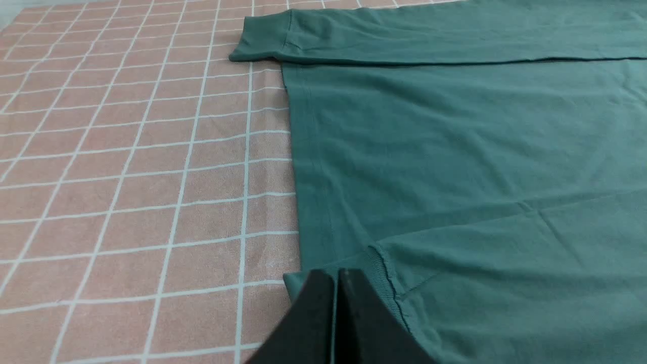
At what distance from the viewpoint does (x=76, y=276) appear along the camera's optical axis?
28.1 centimetres

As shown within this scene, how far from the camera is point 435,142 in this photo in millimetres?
367

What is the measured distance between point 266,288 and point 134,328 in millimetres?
74

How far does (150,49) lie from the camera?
0.530 meters

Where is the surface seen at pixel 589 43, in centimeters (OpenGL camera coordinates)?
(28.4, 15.6, -49.4)

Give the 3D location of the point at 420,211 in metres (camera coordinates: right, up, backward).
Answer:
(0.065, -0.016, -0.311)

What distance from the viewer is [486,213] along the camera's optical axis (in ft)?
1.008

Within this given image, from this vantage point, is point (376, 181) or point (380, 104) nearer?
point (376, 181)

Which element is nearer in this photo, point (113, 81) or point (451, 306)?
point (451, 306)

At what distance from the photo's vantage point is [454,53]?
0.479 meters

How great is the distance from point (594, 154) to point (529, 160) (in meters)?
0.052

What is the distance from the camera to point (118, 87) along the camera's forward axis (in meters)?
0.464

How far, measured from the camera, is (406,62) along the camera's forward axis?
18.33 inches

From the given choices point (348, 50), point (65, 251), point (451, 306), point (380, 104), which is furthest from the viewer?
point (348, 50)

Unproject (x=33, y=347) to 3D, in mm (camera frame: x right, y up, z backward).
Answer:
(-157, -86, -245)

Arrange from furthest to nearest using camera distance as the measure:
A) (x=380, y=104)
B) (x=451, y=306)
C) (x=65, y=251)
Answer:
(x=380, y=104) > (x=65, y=251) > (x=451, y=306)

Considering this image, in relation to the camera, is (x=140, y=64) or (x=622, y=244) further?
(x=140, y=64)

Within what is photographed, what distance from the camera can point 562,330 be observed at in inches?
9.45

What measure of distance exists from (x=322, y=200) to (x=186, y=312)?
0.382 ft

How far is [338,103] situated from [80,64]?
303 millimetres

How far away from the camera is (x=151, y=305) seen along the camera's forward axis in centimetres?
26.2

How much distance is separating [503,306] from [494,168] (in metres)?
0.123

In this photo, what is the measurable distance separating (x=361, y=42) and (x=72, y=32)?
14.51 inches
